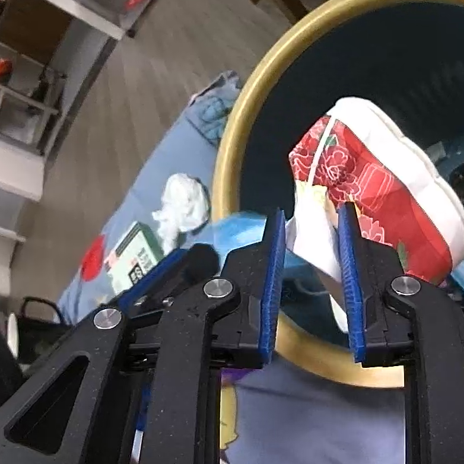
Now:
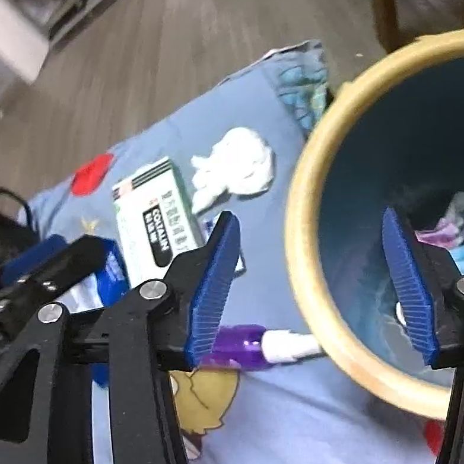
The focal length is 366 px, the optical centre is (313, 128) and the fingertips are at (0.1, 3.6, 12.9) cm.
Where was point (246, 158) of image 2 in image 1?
[183, 199]
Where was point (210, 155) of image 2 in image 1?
[162, 207]
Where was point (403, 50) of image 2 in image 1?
[269, 53]
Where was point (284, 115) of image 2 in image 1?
[209, 149]
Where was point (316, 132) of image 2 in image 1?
[219, 156]
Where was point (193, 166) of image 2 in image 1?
[155, 220]
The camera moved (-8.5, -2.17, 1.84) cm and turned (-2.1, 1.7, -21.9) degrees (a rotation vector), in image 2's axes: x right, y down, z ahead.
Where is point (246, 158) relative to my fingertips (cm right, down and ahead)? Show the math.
In image 1: (183, 199)
Lens distortion: too large to triangulate
Estimated depth: about 29.1 cm
Right of the camera = (x - centre x) * depth / focal length = (246 - 313) * 29.1 / 366 = -5.3 cm
Down from the camera = (y - centre y) * depth / focal length = (158 - 128) * 29.1 / 366 = 2.4 cm
From the fingertips = (right, down, depth) - fingertips = (-5.3, 2.4, 29.1) - (0.1, 3.6, 12.9) = (-5.4, -1.2, 16.2) cm
Between the fingers? no
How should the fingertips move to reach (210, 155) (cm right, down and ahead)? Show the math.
In image 1: (162, 207)
Lens distortion: too large to triangulate
Estimated depth: about 33.3 cm
Right of the camera: about -9.6 cm
Down from the camera: about 2.6 cm
From the fingertips = (right, down, depth) - fingertips = (-9.6, 2.6, 33.3) - (0.1, 3.6, 12.9) = (-9.7, -1.0, 20.4) cm
Between the fingers? no
